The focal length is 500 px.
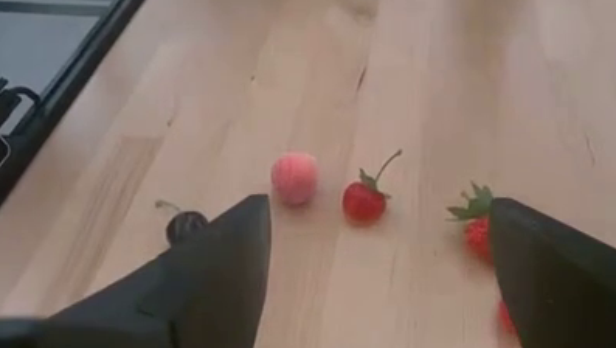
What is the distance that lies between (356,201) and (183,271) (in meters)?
0.24

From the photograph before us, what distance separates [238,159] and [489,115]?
18.5 cm

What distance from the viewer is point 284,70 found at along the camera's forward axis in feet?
1.36

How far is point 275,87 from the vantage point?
0.40m

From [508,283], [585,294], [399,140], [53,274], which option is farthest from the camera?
[399,140]

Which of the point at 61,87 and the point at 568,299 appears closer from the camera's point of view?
the point at 568,299

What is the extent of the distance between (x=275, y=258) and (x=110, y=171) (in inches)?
5.63

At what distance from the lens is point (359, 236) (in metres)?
0.31

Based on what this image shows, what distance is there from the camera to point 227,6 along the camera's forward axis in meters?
0.48

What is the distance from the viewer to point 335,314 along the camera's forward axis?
0.28 metres

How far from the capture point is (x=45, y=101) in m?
0.41

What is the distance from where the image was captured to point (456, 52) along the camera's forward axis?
0.41 meters

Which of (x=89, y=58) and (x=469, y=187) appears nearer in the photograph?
(x=469, y=187)

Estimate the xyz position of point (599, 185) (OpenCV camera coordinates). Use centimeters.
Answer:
(18.9, 0.8, 31.7)

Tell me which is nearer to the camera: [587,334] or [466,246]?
[587,334]

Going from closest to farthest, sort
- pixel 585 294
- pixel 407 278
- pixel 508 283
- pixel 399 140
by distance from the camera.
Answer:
pixel 585 294 → pixel 508 283 → pixel 407 278 → pixel 399 140

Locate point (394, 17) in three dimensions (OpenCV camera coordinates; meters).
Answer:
(0.079, -0.141, 0.445)

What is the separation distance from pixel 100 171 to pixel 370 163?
0.19 metres

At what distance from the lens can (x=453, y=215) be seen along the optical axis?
31.4cm

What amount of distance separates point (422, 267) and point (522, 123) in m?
0.14

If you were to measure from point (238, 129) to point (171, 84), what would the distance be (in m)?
0.08

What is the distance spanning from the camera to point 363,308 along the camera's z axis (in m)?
0.28

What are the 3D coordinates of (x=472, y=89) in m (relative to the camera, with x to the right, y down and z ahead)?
(0.127, -0.065, 0.381)
